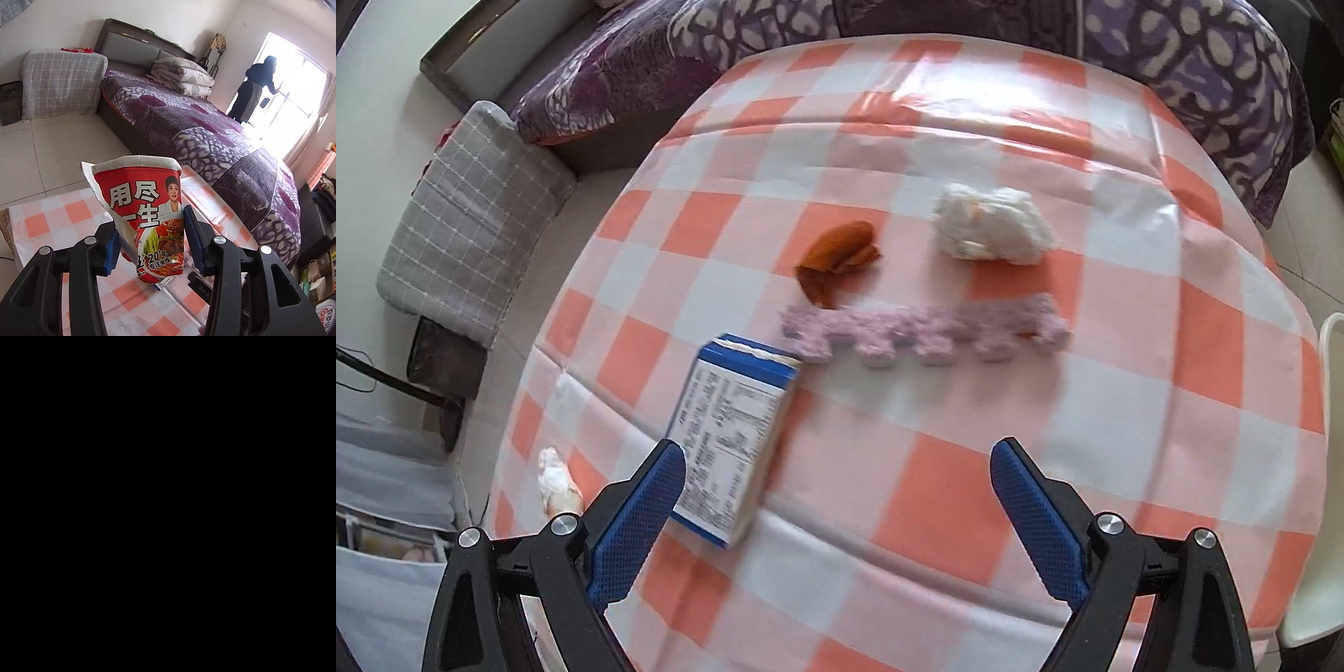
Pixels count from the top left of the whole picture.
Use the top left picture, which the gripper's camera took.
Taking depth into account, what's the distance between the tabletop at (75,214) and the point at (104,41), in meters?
1.536
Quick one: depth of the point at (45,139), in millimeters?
774
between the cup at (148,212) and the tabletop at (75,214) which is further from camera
tabletop
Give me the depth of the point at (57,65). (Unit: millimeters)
712
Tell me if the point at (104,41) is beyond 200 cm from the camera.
Nope.
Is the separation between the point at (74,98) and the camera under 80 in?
Yep.
